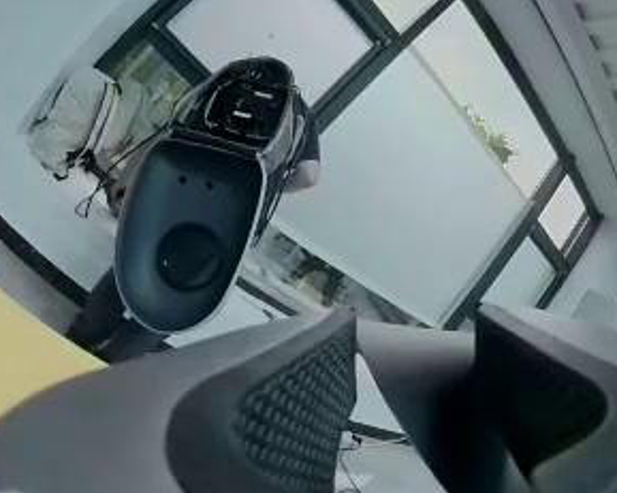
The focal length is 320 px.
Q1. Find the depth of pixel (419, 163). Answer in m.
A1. 1.781m

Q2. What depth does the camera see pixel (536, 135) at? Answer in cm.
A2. 188.5cm

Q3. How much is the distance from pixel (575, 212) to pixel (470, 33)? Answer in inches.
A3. 79.4in

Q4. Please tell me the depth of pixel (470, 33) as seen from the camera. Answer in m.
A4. 1.497m

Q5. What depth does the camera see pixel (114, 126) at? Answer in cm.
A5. 158.7cm

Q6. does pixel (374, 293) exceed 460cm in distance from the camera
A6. no

